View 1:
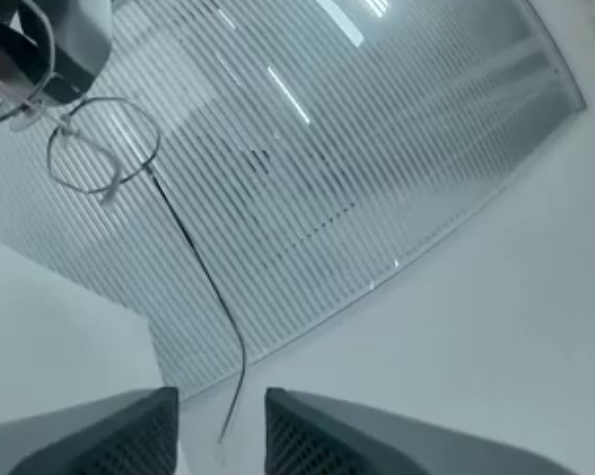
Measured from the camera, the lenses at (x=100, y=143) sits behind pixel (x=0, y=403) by 38.5 centimetres.
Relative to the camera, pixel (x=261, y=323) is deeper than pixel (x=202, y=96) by 10.1 centimetres.
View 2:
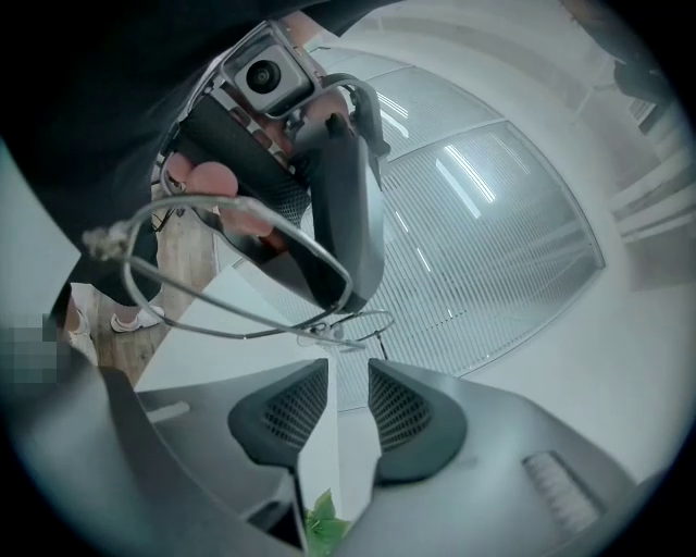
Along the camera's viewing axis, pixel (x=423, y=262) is 64.0 centimetres out.
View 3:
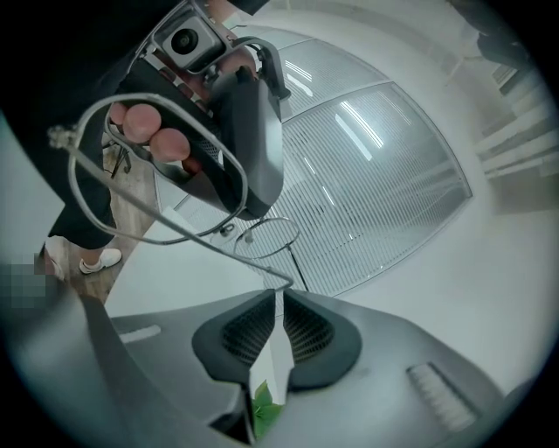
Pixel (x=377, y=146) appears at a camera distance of 58.1 centimetres.
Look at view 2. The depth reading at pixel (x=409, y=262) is 66.0 centimetres.
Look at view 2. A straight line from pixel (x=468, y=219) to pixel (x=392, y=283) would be 43.7 centimetres long.
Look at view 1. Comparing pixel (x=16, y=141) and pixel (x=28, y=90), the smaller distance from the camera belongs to pixel (x=28, y=90).
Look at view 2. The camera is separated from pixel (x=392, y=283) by 67.5 centimetres.
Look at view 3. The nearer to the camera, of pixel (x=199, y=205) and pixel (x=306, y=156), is pixel (x=306, y=156).
